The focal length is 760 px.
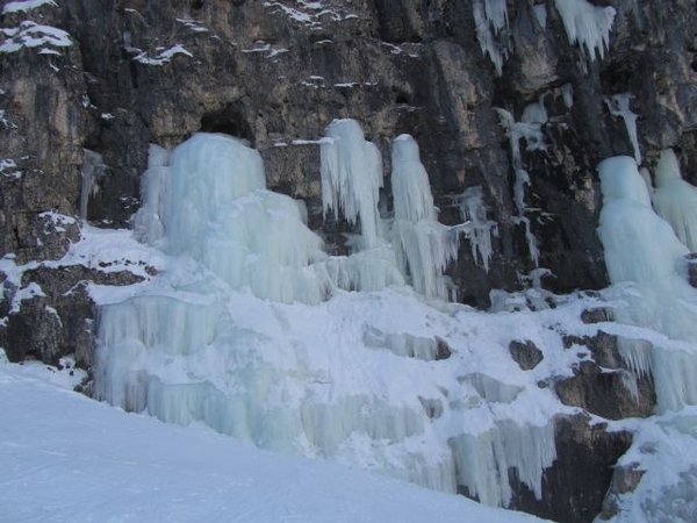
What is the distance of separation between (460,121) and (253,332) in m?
8.89

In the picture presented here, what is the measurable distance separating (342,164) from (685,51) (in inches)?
415

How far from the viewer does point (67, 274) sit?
16.2m

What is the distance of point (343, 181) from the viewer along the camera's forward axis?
19562 mm

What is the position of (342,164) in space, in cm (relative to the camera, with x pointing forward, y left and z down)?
(1970, 17, -252)

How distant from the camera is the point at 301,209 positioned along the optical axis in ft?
63.4

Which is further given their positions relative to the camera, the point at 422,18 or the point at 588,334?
the point at 422,18

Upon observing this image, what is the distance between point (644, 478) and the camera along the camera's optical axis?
645 inches

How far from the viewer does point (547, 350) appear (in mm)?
18344

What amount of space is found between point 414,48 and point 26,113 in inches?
421

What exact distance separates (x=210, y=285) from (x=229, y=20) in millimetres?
7983

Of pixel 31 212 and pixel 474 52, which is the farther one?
pixel 474 52

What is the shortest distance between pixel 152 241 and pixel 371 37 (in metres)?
8.77

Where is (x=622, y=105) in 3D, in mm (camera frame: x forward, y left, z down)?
(21672, -7825, -4469)

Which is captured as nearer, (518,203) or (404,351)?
(404,351)

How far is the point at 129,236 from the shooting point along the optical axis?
1759 cm

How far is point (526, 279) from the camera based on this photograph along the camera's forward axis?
67.7 feet

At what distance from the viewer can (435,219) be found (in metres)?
20.4

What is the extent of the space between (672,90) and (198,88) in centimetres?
1310

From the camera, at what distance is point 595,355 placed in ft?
59.5

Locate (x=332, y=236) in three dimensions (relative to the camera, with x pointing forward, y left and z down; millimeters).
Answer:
(19406, 402, -640)
